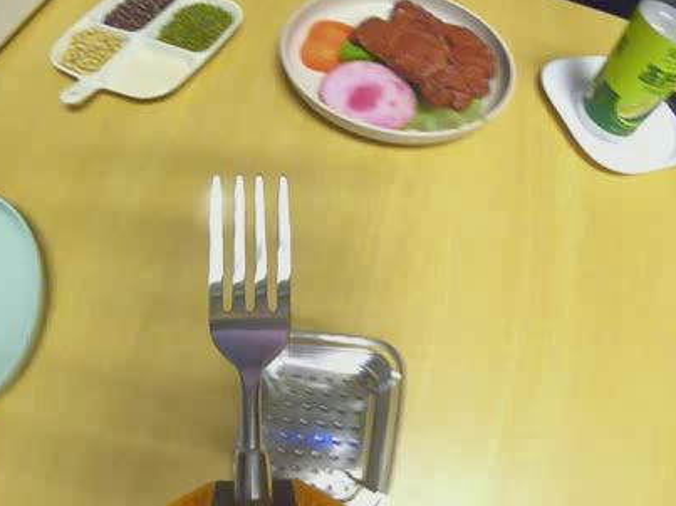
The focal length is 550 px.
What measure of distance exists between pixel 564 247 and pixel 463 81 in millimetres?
165

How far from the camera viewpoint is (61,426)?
317 mm

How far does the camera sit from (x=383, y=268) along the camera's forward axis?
0.379m

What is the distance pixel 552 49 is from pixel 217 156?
352 mm

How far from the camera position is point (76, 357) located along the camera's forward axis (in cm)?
33.9

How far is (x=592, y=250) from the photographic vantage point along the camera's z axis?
395 millimetres

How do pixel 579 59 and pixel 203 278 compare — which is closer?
pixel 203 278

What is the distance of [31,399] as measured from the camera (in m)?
0.324

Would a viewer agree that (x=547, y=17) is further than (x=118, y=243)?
Yes

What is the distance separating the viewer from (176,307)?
360 millimetres

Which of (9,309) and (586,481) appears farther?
(9,309)

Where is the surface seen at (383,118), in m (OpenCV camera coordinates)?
(0.038, -0.122, 0.424)

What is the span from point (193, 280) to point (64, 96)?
0.230m

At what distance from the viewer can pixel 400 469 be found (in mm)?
319

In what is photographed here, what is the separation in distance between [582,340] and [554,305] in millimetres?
36

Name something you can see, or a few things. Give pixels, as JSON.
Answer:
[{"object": "fork", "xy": [250, 335]}, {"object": "wire cutlery holder", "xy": [331, 419]}]

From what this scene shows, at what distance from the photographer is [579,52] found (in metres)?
0.488

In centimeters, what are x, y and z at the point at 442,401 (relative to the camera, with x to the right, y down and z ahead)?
(6.9, 10.9, 34.0)
